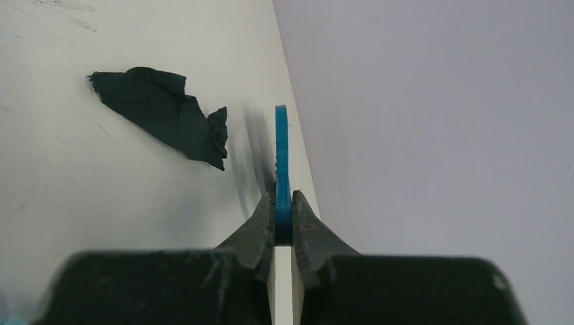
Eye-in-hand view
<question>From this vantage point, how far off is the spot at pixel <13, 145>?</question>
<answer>The camera is 12 centimeters from the spot at pixel <13, 145>.</answer>
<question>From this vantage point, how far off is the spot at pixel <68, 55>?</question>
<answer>The camera is 14 centimeters from the spot at pixel <68, 55>.</answer>
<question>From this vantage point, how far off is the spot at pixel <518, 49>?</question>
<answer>The camera is 23 centimeters from the spot at pixel <518, 49>.</answer>
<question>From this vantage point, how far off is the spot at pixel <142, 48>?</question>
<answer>The camera is 18 centimeters from the spot at pixel <142, 48>.</answer>
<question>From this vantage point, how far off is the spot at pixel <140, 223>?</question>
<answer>The camera is 15 centimeters from the spot at pixel <140, 223>.</answer>
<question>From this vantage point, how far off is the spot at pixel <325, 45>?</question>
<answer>The camera is 32 centimeters from the spot at pixel <325, 45>.</answer>
